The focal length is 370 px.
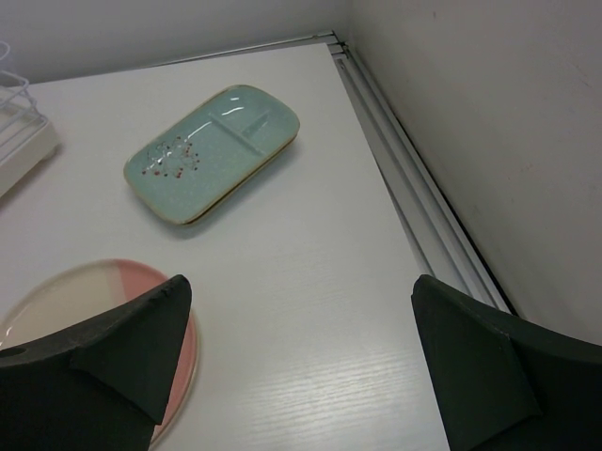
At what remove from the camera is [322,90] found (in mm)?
574

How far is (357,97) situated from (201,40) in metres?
0.308

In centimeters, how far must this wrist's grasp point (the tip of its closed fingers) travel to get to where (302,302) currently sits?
25.4

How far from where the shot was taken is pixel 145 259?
16.69 inches

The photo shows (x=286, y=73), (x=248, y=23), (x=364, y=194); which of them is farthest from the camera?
(x=248, y=23)

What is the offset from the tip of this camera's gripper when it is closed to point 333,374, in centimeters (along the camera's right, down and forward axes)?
(2.9, 12.0, 21.1)

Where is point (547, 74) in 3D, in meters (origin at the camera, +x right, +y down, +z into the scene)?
(0.212, -0.134, 0.320)

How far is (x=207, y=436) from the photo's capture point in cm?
33.2

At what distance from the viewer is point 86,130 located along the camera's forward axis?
21.06 inches

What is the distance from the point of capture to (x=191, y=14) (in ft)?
2.034

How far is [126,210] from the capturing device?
46.0 cm

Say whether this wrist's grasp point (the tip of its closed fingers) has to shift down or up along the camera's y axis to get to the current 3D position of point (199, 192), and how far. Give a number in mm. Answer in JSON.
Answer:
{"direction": "up", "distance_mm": 67}

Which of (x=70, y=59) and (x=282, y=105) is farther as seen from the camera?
(x=70, y=59)

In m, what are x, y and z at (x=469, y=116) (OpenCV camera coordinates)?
(0.196, -0.133, 0.439)

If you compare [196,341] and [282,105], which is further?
[282,105]

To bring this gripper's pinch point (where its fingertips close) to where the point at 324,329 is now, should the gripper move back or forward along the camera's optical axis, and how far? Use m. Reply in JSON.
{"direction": "forward", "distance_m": 0.233}

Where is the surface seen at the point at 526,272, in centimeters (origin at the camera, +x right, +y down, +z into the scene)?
(24.9, 5.0, 41.4)

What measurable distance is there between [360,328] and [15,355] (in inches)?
13.37

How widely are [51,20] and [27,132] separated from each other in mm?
202

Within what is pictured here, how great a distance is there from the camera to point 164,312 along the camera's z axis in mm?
120

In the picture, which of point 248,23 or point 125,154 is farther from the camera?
point 248,23

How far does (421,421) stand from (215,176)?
0.350 m

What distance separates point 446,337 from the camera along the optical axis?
11.4 centimetres

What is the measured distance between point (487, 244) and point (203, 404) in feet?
1.236

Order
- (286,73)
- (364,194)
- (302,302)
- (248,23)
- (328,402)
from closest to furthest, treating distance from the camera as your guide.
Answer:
(328,402) < (302,302) < (364,194) < (286,73) < (248,23)

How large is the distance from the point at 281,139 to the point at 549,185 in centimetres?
30.3

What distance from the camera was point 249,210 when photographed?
45.8 cm
